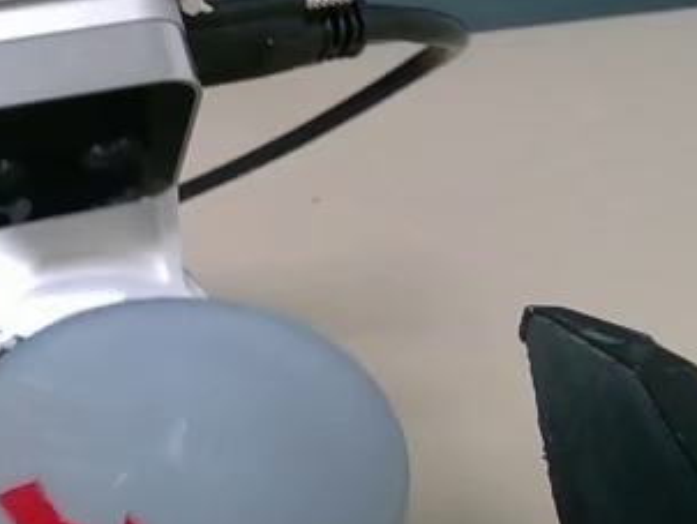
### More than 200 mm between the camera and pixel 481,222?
yes

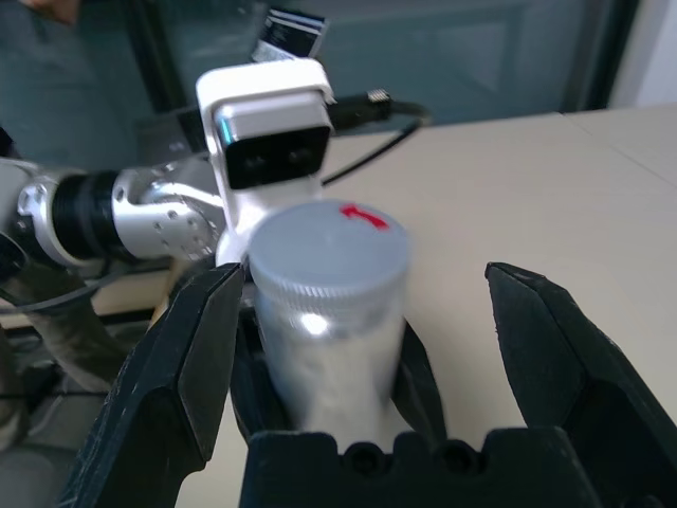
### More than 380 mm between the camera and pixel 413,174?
yes

